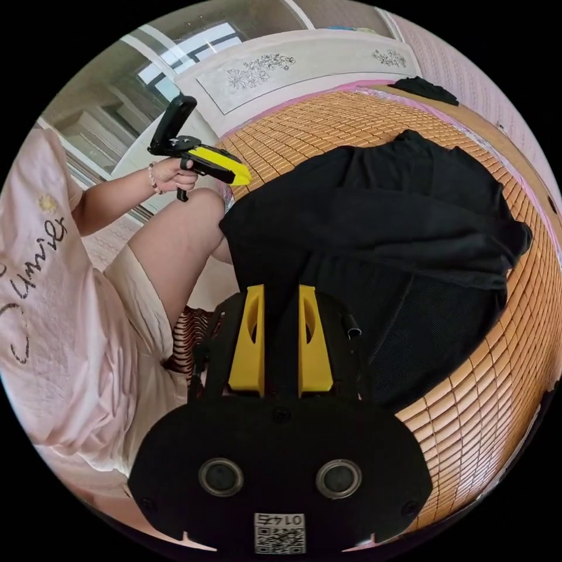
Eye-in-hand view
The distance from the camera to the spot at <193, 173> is nine inches.
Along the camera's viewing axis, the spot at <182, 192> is ten inches out.
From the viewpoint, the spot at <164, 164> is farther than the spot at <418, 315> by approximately two inches.
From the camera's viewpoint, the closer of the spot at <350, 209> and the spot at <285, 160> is the spot at <350, 209>.
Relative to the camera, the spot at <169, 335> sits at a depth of ten inches.
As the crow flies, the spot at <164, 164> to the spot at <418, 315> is eighteen inches.
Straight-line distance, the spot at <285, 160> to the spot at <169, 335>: seventeen inches.
